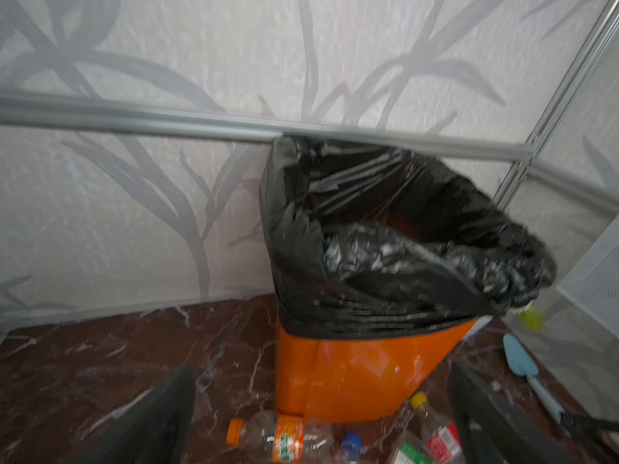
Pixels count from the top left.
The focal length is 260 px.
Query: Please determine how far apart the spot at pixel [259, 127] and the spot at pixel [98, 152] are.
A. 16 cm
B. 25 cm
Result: B
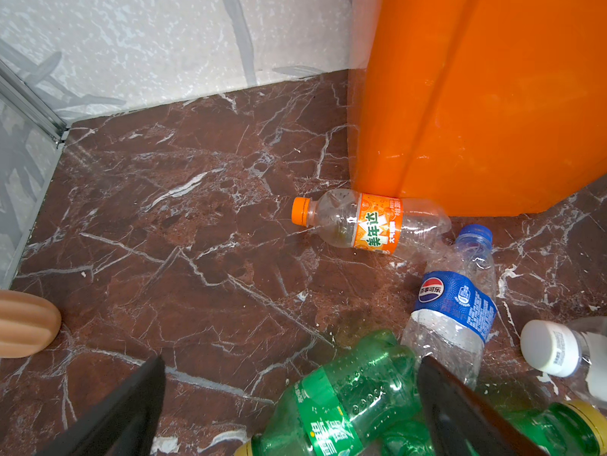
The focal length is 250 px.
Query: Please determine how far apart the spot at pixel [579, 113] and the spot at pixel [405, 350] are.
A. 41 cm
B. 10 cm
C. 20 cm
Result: C
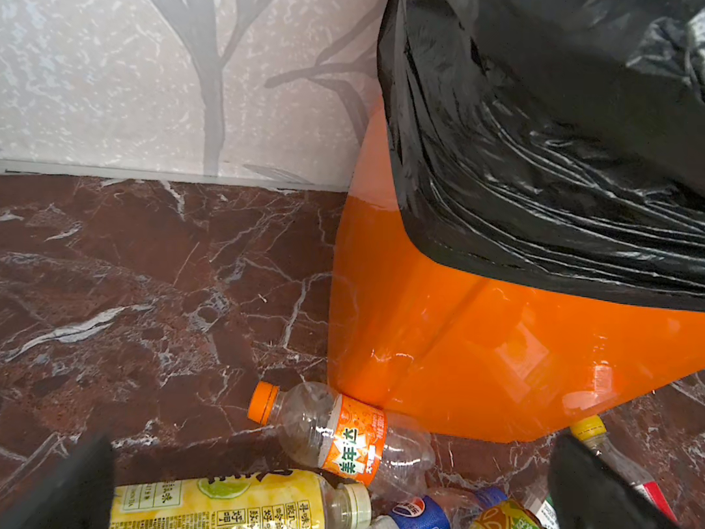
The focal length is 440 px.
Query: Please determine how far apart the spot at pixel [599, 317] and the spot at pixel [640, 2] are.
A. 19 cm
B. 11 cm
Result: A
